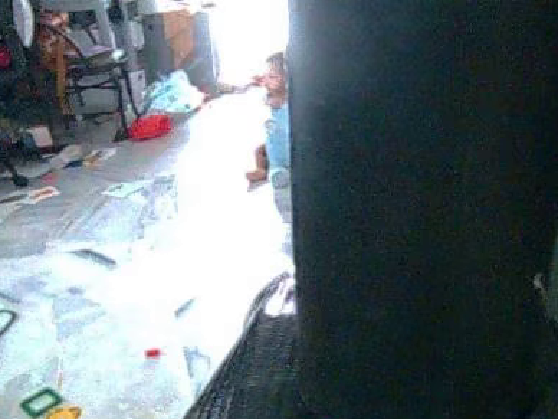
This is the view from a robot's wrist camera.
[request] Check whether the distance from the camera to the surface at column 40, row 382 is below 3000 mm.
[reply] yes
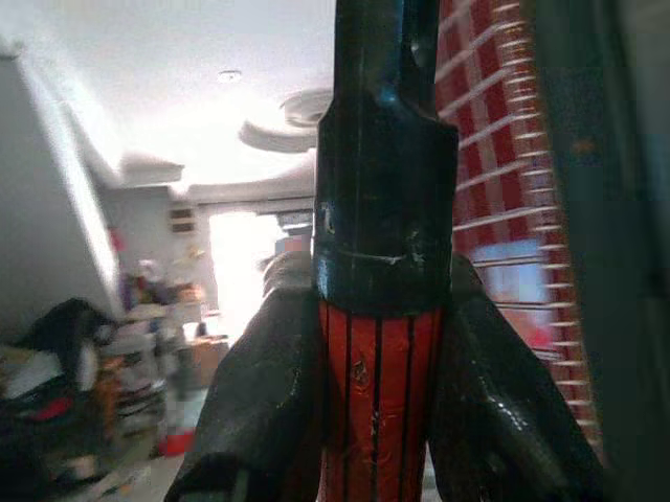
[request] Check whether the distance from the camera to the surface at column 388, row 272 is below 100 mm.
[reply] yes
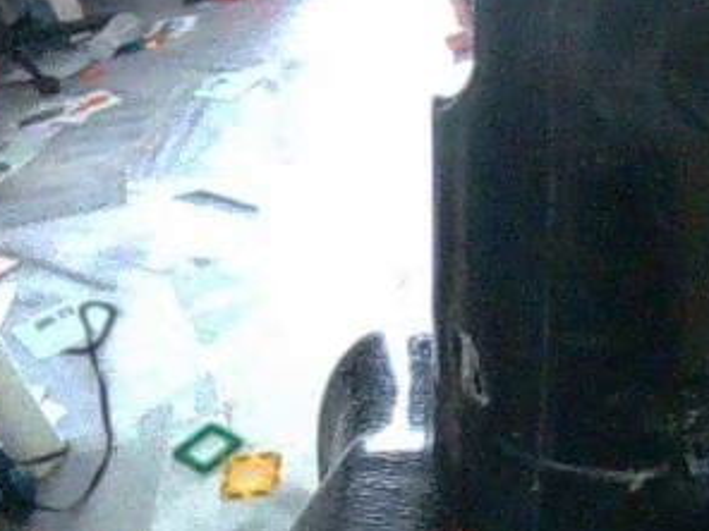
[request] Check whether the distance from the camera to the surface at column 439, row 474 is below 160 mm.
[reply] yes
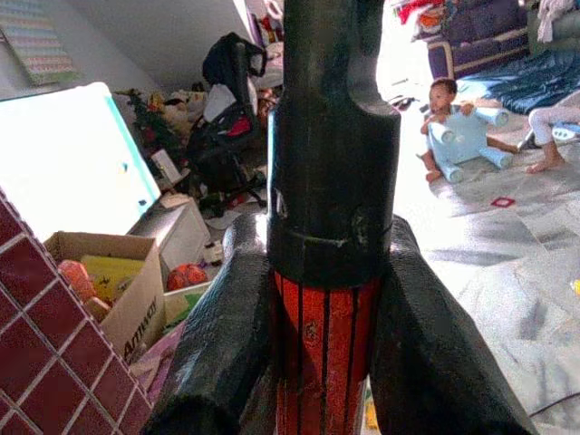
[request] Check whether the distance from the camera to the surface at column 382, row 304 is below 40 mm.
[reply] no
